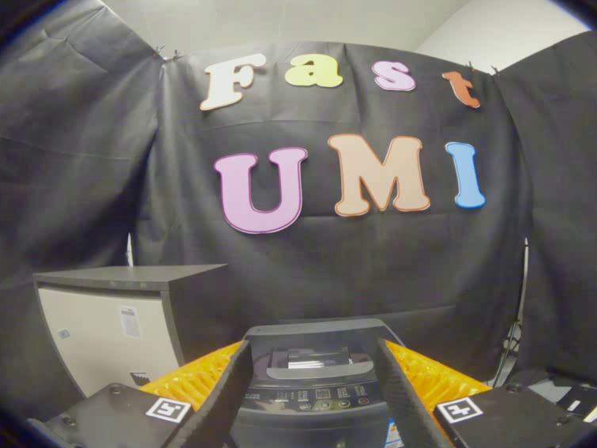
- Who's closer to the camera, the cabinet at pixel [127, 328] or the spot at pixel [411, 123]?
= cabinet at pixel [127, 328]
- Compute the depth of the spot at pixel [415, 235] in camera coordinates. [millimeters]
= 758
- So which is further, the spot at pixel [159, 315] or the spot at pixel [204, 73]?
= spot at pixel [204, 73]
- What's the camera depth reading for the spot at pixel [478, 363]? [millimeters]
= 701
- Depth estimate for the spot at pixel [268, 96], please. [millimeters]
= 816
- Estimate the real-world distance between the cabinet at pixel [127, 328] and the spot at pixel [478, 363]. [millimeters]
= 1150
